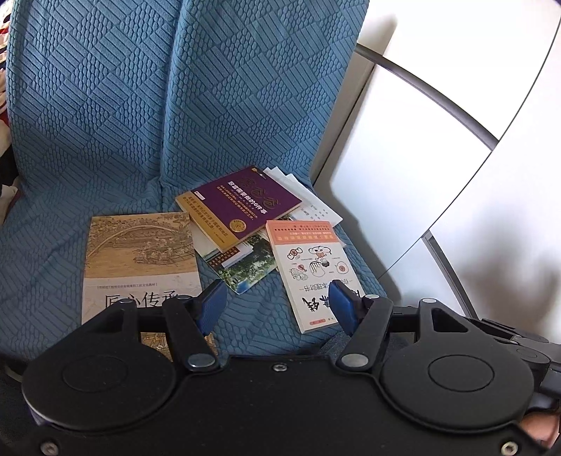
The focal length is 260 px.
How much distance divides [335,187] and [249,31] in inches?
18.23

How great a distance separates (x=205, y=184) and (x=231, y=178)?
0.062 meters

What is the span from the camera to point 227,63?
424 millimetres

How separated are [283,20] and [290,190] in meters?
0.382

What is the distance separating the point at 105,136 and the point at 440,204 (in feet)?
2.234

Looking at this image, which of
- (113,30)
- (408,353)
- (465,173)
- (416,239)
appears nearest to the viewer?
(408,353)

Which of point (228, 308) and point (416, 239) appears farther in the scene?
point (416, 239)

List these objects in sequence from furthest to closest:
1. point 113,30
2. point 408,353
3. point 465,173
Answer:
point 465,173, point 113,30, point 408,353

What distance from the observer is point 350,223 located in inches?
26.98

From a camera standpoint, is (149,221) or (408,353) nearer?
(408,353)

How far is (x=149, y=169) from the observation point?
494mm

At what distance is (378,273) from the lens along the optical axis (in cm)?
61.2

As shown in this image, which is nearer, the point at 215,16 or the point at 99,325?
the point at 99,325

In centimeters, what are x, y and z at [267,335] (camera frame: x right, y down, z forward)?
(-1.9, 17.3, 36.7)

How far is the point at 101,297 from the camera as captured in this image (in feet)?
0.976

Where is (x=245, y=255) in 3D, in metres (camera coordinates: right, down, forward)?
(-0.060, 0.061, 0.451)

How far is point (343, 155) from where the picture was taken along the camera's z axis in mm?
670

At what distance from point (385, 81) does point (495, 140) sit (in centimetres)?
28.7

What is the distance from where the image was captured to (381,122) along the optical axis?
1.793ft

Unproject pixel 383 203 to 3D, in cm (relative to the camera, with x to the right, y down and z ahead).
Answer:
(24.2, -4.0, 58.4)

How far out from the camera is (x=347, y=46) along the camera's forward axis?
483 millimetres

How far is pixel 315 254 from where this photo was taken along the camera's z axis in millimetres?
485

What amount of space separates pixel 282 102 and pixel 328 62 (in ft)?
0.472
